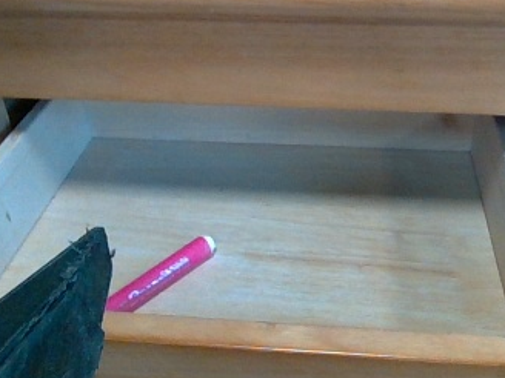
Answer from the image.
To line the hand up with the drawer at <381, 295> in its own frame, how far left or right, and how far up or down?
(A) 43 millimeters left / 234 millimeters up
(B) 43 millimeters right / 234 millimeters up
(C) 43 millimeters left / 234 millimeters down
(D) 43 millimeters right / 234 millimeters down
(D)
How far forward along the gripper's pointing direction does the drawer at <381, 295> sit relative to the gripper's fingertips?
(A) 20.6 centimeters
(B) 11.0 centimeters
(A)
